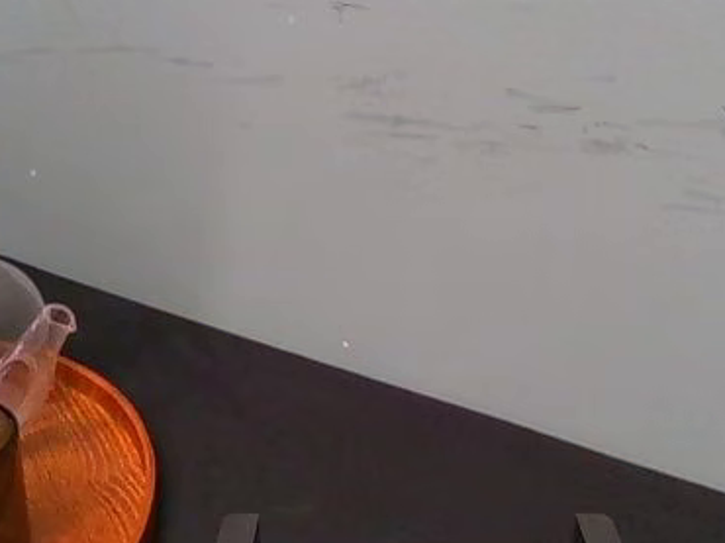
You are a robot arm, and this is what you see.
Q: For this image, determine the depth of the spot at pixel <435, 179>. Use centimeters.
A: 44.7 cm.
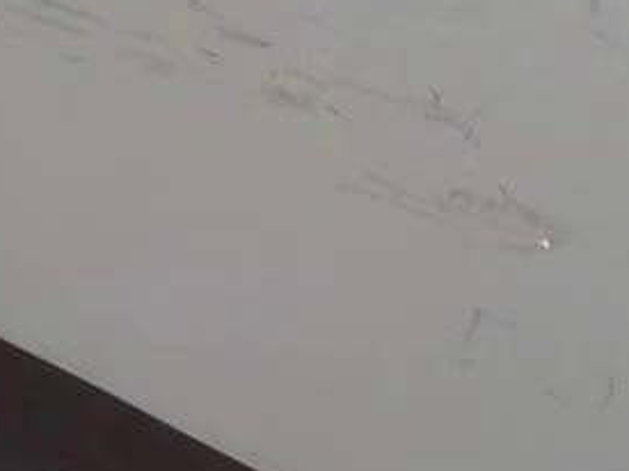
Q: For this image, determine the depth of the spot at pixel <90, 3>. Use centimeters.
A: 39.6 cm.
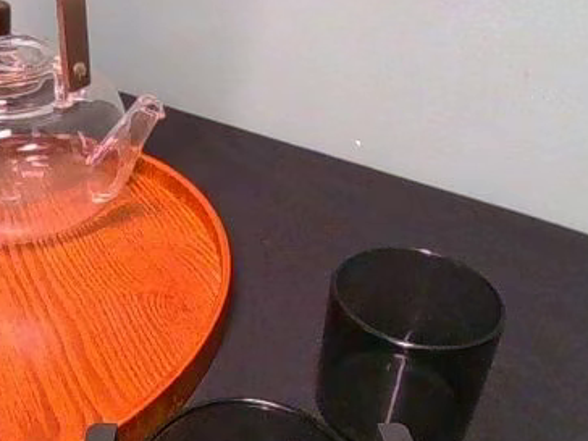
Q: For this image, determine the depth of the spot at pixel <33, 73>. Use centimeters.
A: 32.6 cm.
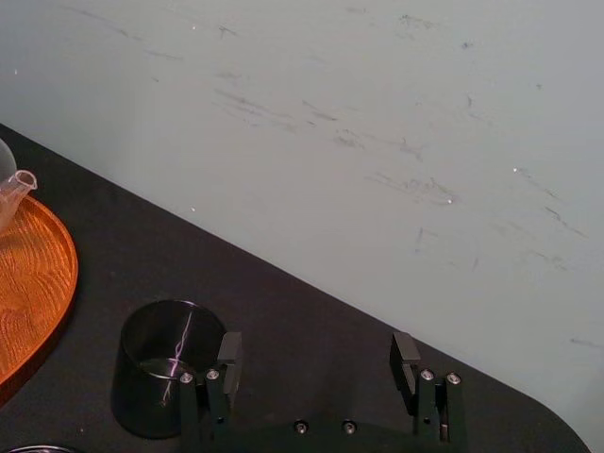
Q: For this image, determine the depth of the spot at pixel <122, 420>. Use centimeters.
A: 22.8 cm.
